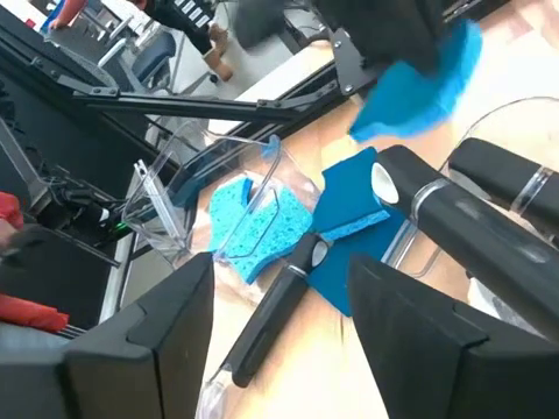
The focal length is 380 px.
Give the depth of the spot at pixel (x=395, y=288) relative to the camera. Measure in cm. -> Around 8.3 cm
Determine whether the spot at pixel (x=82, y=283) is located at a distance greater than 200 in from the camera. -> No
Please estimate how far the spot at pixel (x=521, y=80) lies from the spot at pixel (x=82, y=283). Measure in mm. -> Around 2426 mm
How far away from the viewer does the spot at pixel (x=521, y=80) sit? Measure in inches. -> Around 14.0 in
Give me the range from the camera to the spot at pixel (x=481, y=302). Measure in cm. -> Around 24.0 cm
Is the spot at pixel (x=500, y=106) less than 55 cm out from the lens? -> Yes
